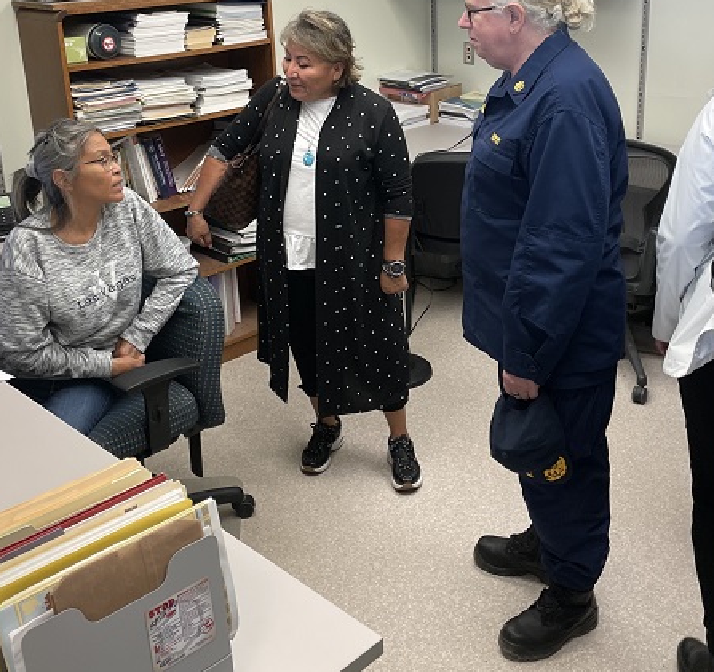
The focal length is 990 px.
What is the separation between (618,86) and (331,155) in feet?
6.34

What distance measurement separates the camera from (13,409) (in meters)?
2.02

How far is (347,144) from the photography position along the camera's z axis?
264cm

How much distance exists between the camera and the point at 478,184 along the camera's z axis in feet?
6.53

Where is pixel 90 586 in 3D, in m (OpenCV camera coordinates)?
(-0.27, 0.26, 1.04)

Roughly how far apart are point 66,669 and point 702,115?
1368 millimetres

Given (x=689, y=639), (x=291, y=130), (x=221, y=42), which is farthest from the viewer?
(x=221, y=42)

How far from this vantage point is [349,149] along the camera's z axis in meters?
2.63

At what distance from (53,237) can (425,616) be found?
1.31 meters

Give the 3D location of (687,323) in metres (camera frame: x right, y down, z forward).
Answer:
(0.60, -0.02, 1.77)

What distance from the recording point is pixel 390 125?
8.80 ft

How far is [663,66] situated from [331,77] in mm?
1858

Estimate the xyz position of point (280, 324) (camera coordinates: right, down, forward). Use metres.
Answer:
(-0.22, -0.03, 2.87)

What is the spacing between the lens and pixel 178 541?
1.10m

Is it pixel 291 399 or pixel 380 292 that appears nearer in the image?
pixel 380 292

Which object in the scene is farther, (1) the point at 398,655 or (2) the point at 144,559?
(1) the point at 398,655

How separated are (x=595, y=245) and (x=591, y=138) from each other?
20 cm

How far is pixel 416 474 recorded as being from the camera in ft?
9.87

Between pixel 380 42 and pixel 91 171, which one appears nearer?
pixel 91 171

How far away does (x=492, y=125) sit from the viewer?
1.97 metres

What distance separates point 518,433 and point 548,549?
386 millimetres

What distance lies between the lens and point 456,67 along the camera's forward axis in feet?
15.3

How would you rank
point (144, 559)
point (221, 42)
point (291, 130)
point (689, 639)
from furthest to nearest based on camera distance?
point (221, 42) > point (291, 130) > point (689, 639) > point (144, 559)
